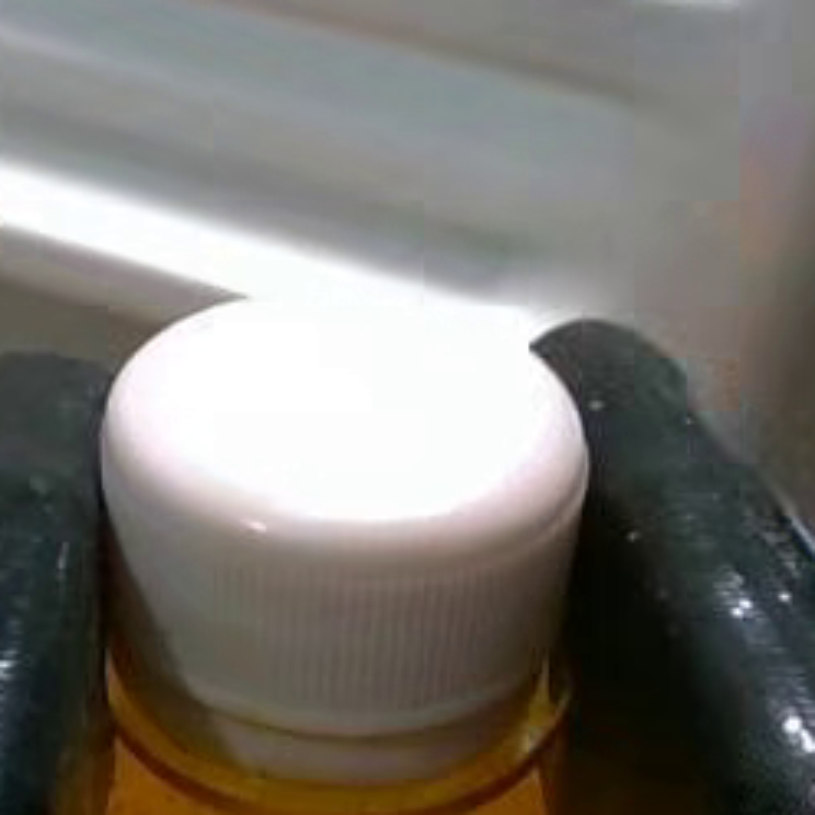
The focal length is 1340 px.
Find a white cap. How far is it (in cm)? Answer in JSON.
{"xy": [340, 491], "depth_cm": 7.0}
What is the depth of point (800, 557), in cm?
6.8
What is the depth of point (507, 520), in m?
0.070
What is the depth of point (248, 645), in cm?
7.0
